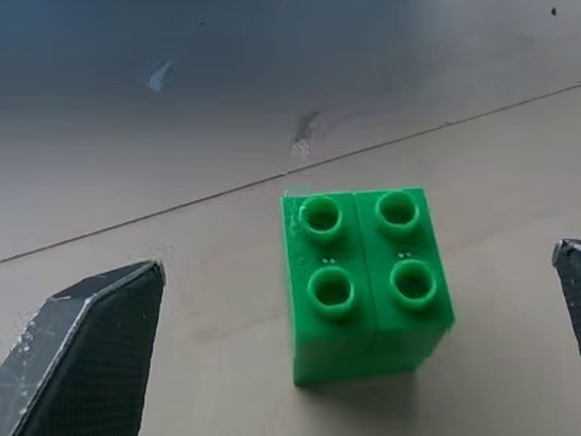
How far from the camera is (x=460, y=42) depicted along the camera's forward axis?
0.682ft

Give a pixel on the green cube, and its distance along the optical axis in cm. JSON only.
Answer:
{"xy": [367, 283], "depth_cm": 11.4}

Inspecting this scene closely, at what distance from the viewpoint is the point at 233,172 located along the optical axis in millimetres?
173

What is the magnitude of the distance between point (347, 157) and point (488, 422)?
8.8 centimetres

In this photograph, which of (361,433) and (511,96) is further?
(511,96)

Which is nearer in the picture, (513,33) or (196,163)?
(196,163)

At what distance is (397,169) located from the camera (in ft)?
0.579

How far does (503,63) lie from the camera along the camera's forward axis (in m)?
0.203

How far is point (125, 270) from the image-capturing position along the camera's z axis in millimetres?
94

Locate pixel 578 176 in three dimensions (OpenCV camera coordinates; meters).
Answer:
(0.092, -0.013, 0.176)

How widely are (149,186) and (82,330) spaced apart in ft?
0.339

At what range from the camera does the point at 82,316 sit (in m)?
0.071

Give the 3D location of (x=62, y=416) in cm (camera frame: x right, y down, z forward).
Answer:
(-2.6, 2.2, 6.3)

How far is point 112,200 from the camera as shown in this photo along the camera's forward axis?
16.6cm

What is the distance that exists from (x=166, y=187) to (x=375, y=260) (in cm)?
7.7

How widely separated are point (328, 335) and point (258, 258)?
52 millimetres

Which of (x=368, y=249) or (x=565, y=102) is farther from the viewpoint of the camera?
(x=565, y=102)

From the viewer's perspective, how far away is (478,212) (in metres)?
0.168
